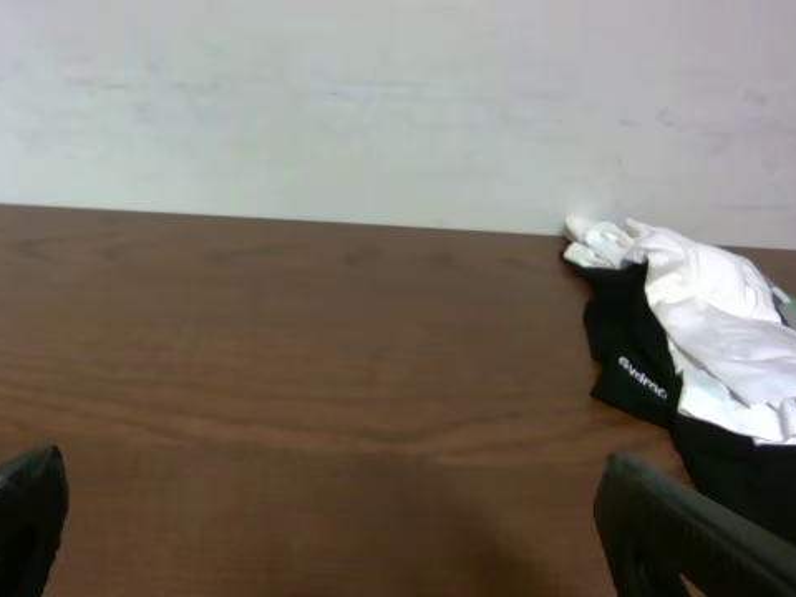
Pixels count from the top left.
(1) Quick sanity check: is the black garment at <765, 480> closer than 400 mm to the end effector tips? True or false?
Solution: True.
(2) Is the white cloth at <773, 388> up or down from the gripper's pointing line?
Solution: down
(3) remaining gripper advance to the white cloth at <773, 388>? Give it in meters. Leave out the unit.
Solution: 0.216
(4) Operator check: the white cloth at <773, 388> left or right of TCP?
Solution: right
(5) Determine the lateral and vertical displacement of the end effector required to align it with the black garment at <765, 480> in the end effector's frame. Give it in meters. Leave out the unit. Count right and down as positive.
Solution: 0.245, 0.149
